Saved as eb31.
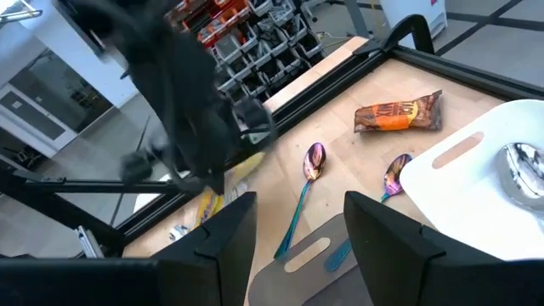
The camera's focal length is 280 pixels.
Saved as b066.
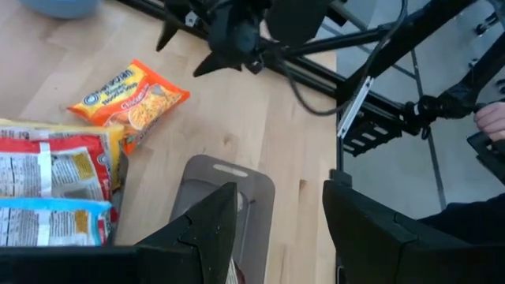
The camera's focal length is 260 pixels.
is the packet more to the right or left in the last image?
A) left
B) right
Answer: A
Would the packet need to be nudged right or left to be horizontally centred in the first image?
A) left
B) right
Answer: A
